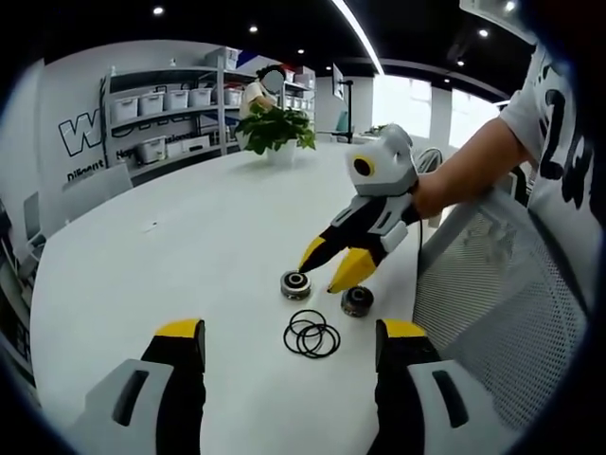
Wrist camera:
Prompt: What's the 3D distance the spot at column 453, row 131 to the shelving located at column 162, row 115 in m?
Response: 5.96

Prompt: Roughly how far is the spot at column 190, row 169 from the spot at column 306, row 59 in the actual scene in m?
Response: 4.97

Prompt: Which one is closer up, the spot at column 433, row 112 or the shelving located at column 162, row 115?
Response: shelving located at column 162, row 115

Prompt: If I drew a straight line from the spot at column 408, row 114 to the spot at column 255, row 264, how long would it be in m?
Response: 5.57

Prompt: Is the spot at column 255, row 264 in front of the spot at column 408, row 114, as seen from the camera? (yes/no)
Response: yes

